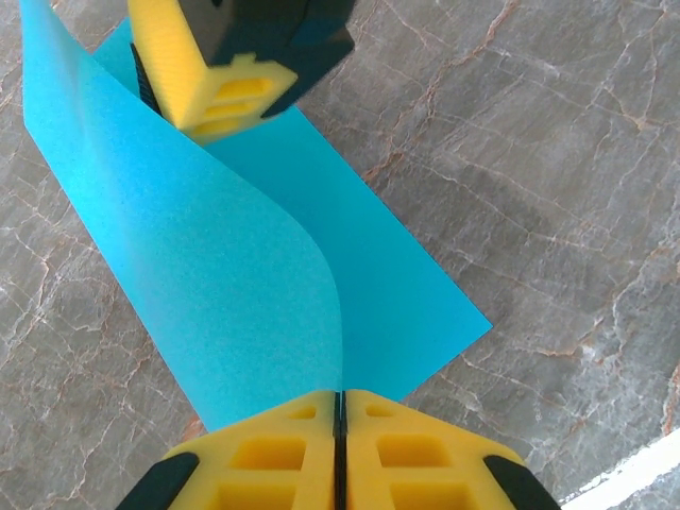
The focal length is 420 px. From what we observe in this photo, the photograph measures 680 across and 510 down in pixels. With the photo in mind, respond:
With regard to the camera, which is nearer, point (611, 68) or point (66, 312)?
point (611, 68)

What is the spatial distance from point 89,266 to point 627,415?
19.0 centimetres

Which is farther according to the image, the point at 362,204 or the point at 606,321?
the point at 362,204

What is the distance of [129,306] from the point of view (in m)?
0.16

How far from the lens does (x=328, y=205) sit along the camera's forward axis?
14.1 centimetres

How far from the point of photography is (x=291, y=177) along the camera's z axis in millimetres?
146

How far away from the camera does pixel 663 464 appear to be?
0.355 ft

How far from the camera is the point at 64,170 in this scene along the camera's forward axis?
6.81 inches

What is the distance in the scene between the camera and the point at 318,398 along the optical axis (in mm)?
84

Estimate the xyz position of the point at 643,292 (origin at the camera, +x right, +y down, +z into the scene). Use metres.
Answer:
(0.085, 0.010, 0.114)

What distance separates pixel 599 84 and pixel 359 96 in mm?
73

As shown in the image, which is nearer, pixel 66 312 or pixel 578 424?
pixel 578 424

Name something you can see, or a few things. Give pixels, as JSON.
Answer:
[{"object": "sheet", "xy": [213, 276]}]

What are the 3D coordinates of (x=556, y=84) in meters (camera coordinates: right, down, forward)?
(0.068, -0.052, 0.127)

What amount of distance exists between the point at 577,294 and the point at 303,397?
85 millimetres

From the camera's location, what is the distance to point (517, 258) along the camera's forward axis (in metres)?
0.12

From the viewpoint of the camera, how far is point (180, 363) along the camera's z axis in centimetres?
14.7

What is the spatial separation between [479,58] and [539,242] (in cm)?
6.2
